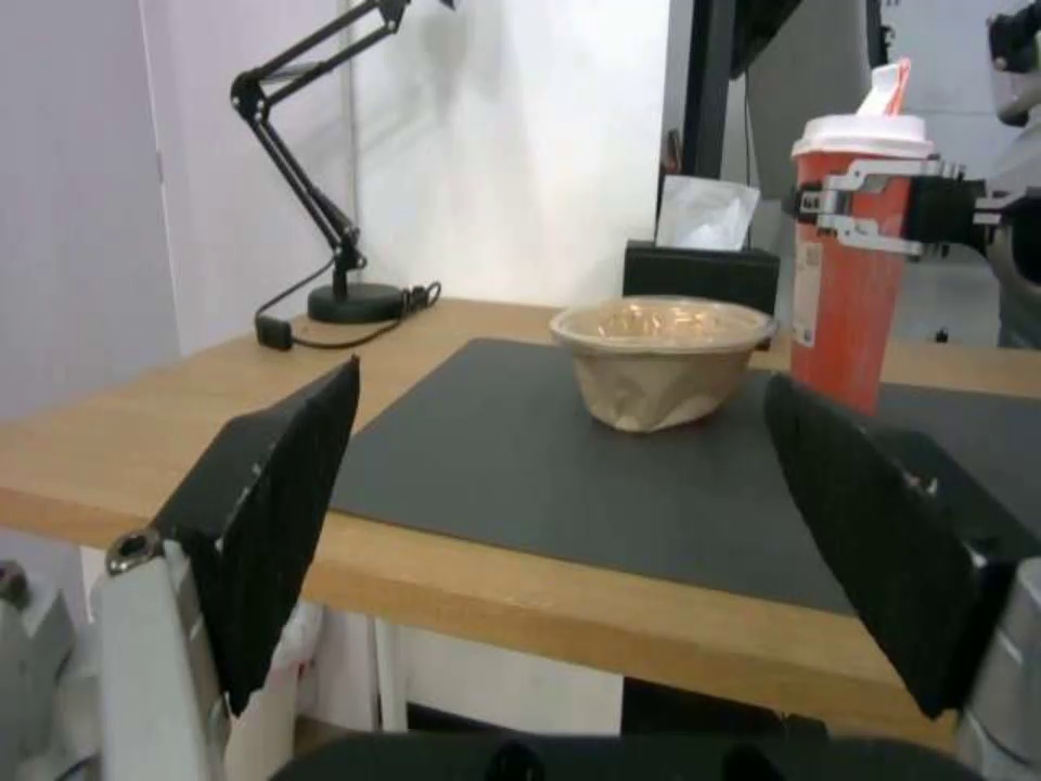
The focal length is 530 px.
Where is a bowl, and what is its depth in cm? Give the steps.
Location: (662, 358)
Edge pixels: (575, 377), (768, 338)
Apparent span = sqrt((768 - 575)^2 + (377 - 338)^2) = 197 px
True span ≈ 15.7 cm
Distance = focal length * true span / apparent span = 530 * 15.7 / 197 = 42.2 cm
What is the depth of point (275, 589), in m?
0.095
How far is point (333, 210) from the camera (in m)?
0.787
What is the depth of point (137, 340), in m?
0.971
